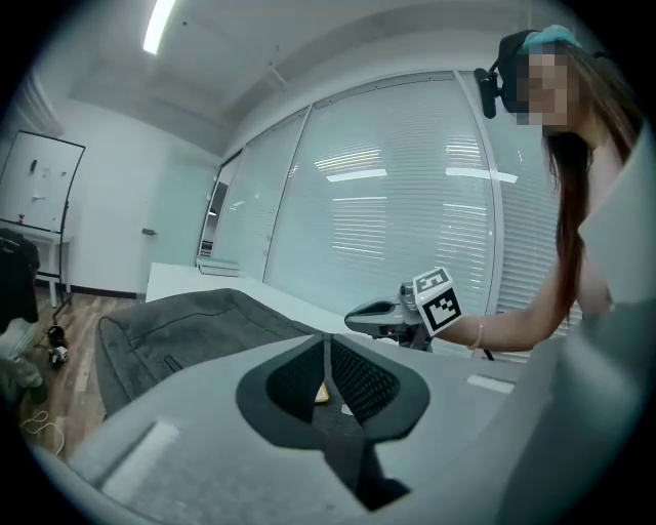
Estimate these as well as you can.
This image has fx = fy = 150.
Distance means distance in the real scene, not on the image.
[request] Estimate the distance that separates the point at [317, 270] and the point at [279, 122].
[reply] 1.634 meters
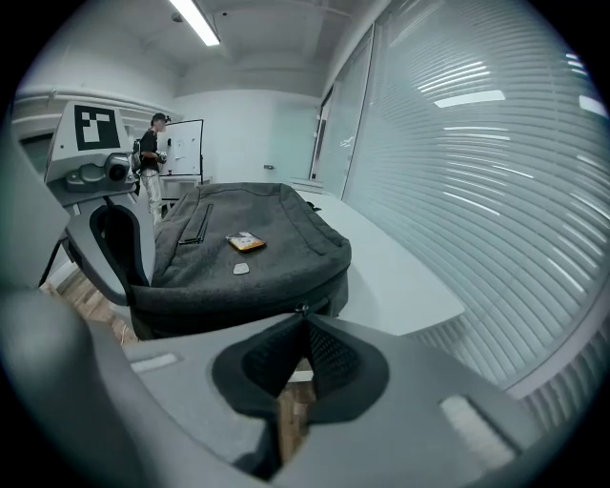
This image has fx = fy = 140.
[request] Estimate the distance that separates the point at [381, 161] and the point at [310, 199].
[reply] 0.404 meters
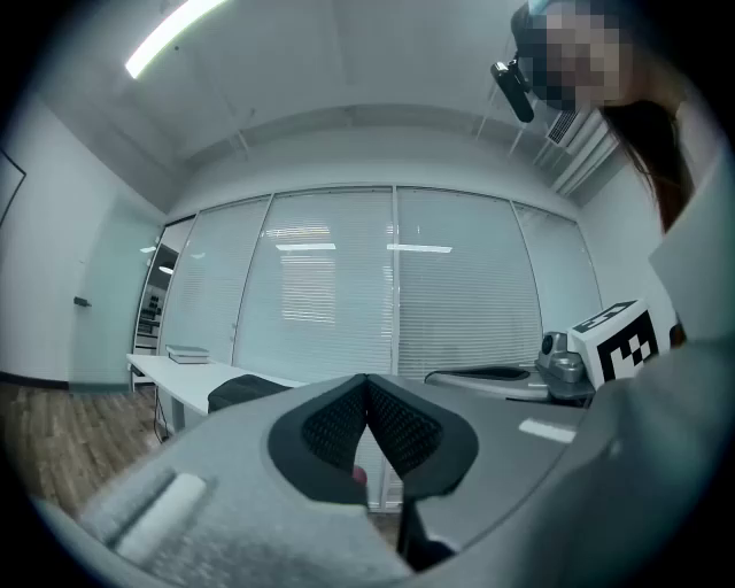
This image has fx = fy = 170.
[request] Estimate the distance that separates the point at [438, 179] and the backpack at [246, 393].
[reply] 1.939 meters
